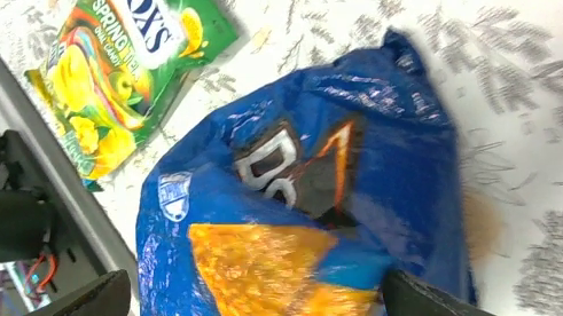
(1) Which way should the end effector shift to line up with the green pack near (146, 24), left or right? Answer in a sentence.
Solution: The green pack is positioned to the gripper's left.
(2) What's the approach-axis offset to the green pack from the fingertips (mm)? Answer in a sentence.
Solution: The forward offset of the green pack from the gripper's fingertips along the approach axis is 214 mm.
